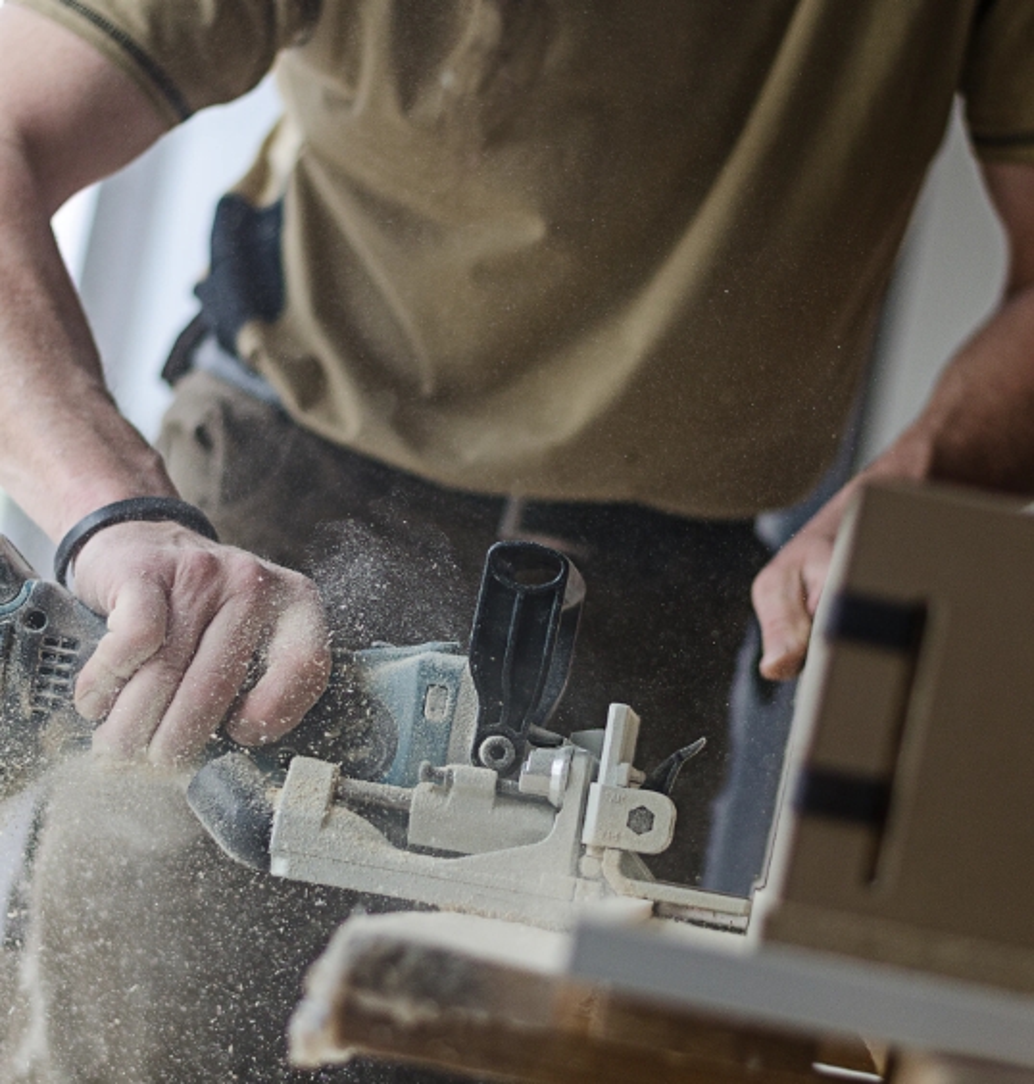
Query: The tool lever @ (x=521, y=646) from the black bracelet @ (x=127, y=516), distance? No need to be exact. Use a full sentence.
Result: Measured point to point, the tool lever @ (x=521, y=646) and the black bracelet @ (x=127, y=516) are 18 cm apart.
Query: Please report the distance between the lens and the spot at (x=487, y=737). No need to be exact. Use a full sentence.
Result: The spot at (x=487, y=737) is at a depth of 72 cm.
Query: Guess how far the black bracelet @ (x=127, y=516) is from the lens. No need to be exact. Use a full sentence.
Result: The black bracelet @ (x=127, y=516) lies at roughly 76 cm from the camera.
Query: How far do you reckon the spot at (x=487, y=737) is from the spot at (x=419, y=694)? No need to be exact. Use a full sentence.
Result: A straight line from the spot at (x=487, y=737) to the spot at (x=419, y=694) would be 3 cm long.
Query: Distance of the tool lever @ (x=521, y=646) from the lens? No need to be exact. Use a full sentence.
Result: From the viewpoint of this photo, the tool lever @ (x=521, y=646) is 74 cm away.
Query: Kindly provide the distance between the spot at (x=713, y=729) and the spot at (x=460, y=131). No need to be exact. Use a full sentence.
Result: The actual distance between the spot at (x=713, y=729) and the spot at (x=460, y=131) is close to 29 cm.
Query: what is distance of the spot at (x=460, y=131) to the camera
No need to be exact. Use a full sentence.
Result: The z-distance from the camera to the spot at (x=460, y=131) is 77 cm.
